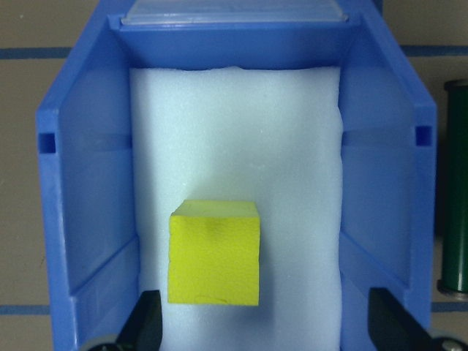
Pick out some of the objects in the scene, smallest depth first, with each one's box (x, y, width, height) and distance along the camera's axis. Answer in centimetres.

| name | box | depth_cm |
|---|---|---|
| blue plastic bin | [37, 0, 399, 350] | 19.8 |
| yellow foam cube | [168, 200, 92, 106] | 21.9 |
| white foam sheet | [130, 67, 212, 284] | 27.3 |

